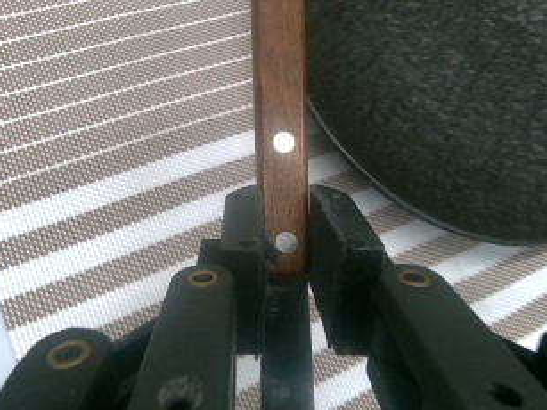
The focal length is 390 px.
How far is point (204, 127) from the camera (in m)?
0.177
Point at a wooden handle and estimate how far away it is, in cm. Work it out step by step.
Pixel: (291, 168)
Endpoints: (254, 139), (304, 138)
Size in pixels = √((304 − 254)² + (139 − 138)²) = 50 px
Real size ≈ 1.3 cm
Distance = focal length × real size ÷ size in pixels = 390 × 1.3 ÷ 50 = 10.1 cm
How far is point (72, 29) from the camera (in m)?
0.179
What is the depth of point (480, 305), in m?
0.178
